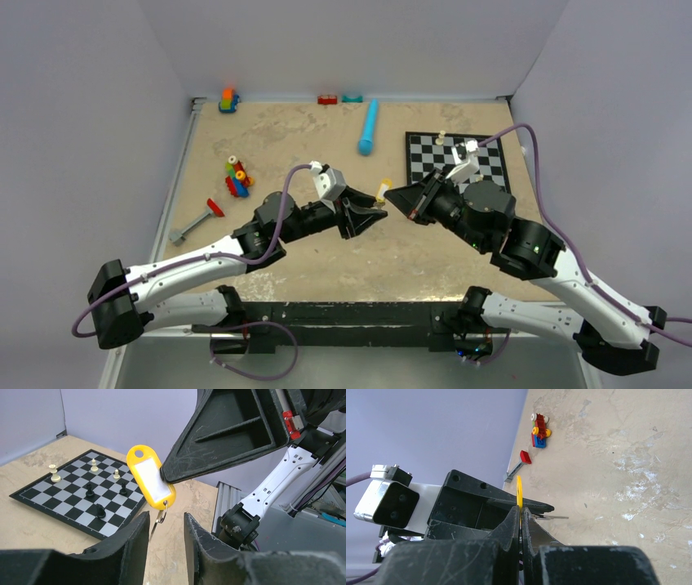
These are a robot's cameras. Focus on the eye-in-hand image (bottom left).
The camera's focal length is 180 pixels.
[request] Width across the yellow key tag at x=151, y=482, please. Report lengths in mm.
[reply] About 17 mm
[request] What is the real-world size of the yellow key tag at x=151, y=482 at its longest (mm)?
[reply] About 47 mm
